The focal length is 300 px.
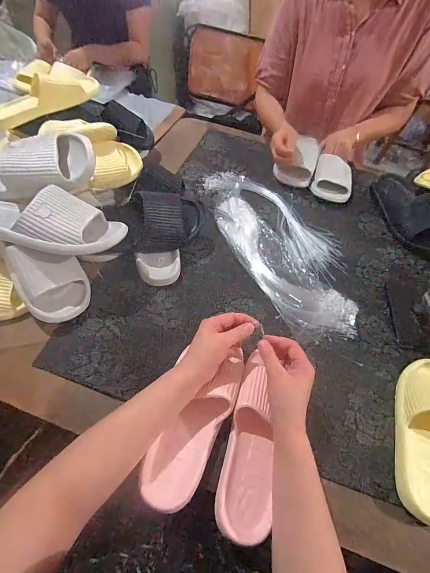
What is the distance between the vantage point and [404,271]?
0.704 m

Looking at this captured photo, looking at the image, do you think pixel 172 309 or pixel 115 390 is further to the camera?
pixel 172 309

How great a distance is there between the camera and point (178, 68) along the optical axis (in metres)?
2.219

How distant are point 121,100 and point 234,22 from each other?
157.8cm

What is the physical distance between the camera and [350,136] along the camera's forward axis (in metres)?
0.841

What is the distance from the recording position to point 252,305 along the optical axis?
23.84 inches

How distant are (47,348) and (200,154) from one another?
687 mm

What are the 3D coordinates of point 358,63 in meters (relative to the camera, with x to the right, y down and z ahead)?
(0.395, -0.613, 0.828)

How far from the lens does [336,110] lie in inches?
35.27

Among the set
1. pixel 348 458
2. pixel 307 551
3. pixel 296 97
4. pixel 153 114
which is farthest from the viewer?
pixel 153 114

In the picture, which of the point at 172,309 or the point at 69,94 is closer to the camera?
the point at 172,309

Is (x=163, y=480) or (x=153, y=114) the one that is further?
(x=153, y=114)

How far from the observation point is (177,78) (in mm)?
2221

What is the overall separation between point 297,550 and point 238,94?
2619 mm

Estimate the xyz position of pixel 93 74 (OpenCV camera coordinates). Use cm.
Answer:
(-43.9, -77.0, 109.2)

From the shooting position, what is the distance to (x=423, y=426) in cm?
46.3

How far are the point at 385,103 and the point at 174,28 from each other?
1782 millimetres

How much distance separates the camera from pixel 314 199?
829mm

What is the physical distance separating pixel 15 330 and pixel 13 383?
0.092 metres

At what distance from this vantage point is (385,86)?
2.794 feet

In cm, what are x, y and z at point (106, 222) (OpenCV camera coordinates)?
(-20.2, -12.1, 56.4)

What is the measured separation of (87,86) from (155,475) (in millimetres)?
788

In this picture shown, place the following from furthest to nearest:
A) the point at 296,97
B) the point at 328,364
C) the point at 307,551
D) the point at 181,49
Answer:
the point at 181,49 → the point at 296,97 → the point at 328,364 → the point at 307,551
